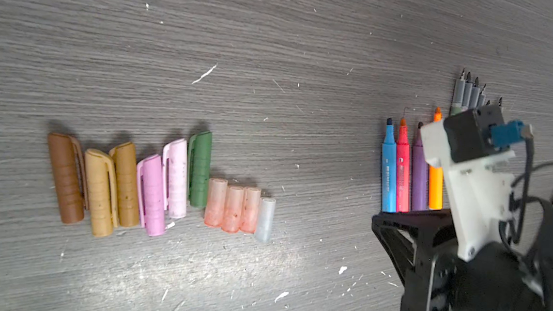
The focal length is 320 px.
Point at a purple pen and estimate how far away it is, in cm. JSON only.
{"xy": [149, 167], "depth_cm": 24.0}
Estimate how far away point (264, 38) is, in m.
0.276
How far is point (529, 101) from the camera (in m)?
0.493
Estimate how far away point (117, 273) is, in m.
0.253
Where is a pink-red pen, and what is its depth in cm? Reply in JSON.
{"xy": [401, 136], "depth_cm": 36.5}
